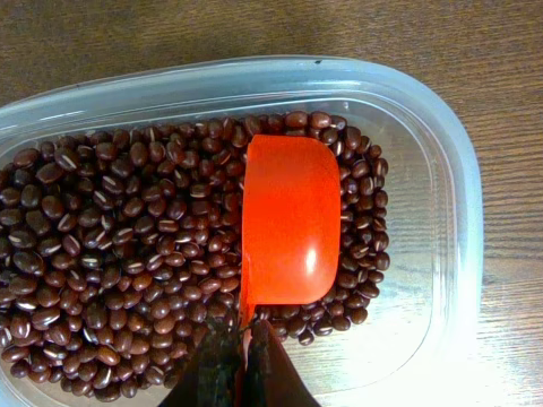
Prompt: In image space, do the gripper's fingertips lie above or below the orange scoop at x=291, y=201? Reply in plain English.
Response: The gripper's fingertips appear below the orange scoop at x=291, y=201 in the image.

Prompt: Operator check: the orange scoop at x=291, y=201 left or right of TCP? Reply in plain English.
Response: The answer is right.

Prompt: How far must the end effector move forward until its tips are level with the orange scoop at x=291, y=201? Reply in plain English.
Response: Looks like 1.1 in.

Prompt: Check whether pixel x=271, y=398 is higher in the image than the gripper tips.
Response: No.

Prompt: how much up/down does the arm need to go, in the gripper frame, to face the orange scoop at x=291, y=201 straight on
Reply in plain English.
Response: A correction of 1.0 in up.

